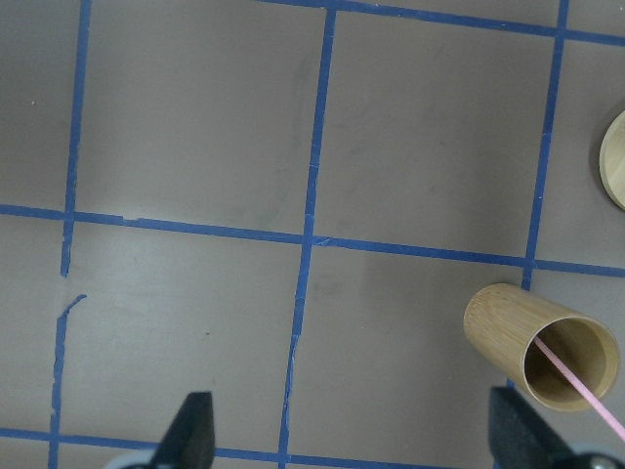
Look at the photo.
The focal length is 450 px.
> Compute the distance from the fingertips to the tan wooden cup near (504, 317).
approximately 29.7 cm
